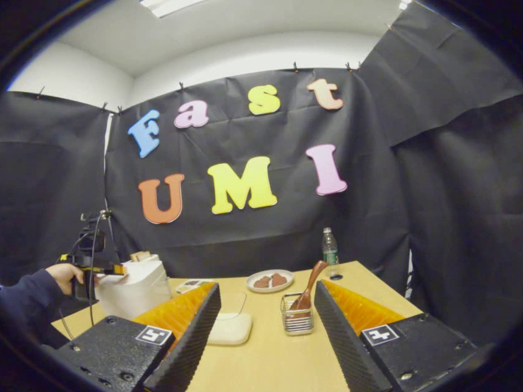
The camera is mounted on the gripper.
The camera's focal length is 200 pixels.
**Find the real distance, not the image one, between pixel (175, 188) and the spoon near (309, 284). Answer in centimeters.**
around 91.7 cm

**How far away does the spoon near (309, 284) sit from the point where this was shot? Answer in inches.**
around 17.5 in

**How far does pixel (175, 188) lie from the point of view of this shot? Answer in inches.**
around 41.7 in

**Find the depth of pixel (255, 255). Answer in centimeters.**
around 98.9 cm

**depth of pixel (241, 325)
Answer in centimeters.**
around 42.2 cm

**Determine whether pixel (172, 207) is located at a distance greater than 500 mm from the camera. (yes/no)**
yes

